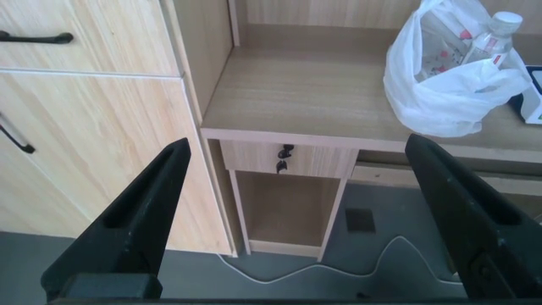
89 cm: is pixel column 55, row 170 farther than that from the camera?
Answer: no
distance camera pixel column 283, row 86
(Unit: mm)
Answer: 570 mm
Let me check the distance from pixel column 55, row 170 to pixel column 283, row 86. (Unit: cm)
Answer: 54.6 cm
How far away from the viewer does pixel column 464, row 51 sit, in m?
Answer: 0.597 m
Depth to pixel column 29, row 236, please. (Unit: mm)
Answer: 960 mm
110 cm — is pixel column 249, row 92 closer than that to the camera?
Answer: yes
